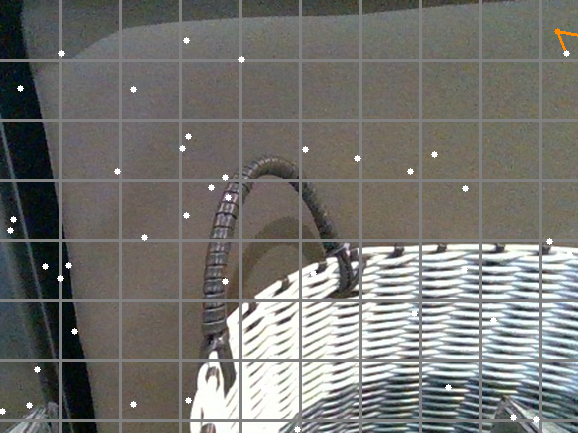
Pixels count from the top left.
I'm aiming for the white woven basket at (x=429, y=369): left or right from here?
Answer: right
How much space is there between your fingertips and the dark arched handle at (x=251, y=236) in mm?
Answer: 298
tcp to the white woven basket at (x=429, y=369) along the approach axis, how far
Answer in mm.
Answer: 272
